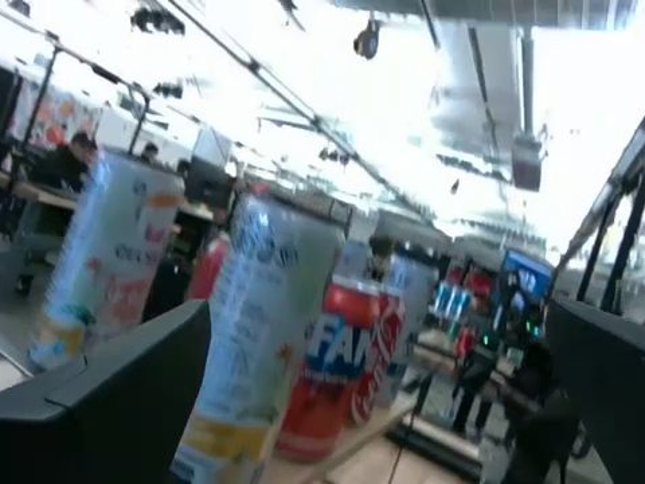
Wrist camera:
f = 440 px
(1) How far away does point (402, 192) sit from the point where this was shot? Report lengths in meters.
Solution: 4.869 m
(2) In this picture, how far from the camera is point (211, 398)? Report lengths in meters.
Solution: 0.198 m
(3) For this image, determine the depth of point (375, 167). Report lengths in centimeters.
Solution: 489.7 cm
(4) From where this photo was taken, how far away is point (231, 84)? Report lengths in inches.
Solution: 186.5 in
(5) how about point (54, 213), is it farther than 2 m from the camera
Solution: yes
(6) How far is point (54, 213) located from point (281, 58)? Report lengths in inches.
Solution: 97.0 in
